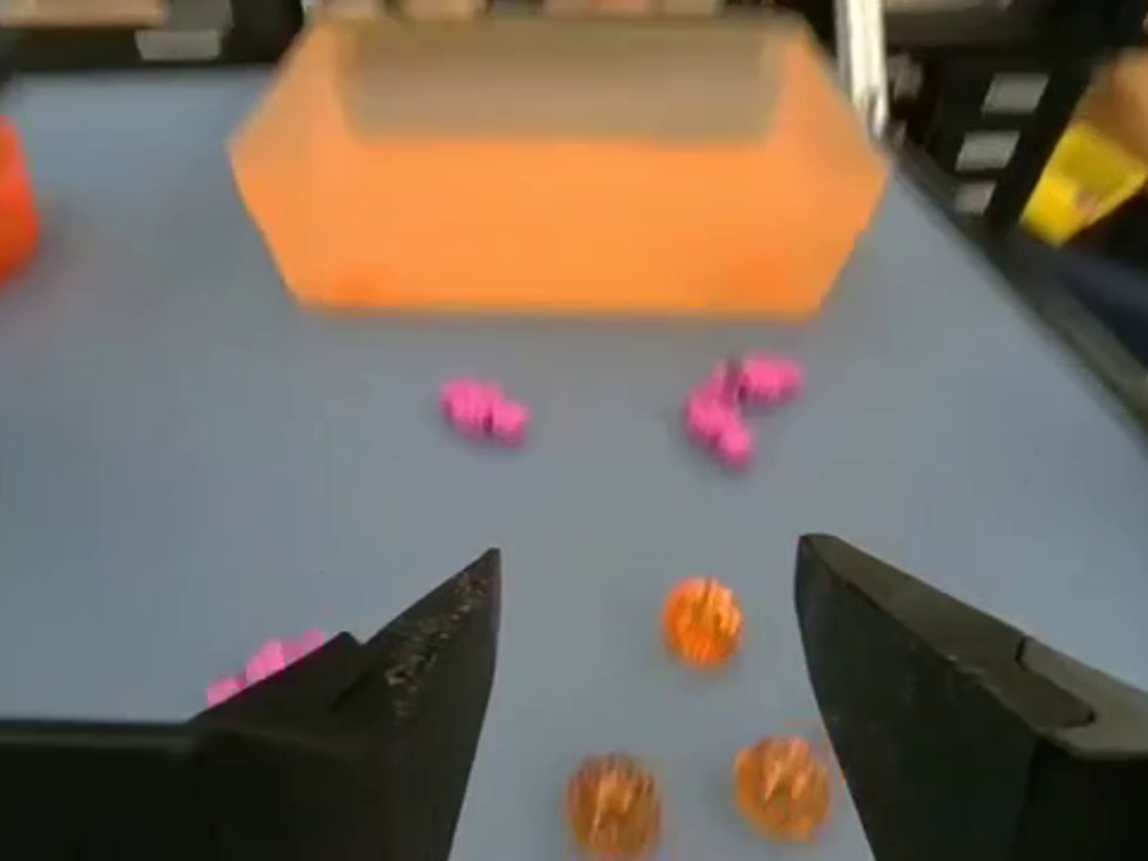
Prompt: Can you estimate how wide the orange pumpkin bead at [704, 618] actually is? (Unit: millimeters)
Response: 22 millimeters

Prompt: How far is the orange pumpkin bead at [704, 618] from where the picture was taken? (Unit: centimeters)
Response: 21.8 centimeters

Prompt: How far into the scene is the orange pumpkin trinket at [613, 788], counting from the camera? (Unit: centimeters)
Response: 18.7 centimeters

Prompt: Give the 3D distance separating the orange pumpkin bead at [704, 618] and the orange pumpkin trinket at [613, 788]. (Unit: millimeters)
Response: 54 millimeters

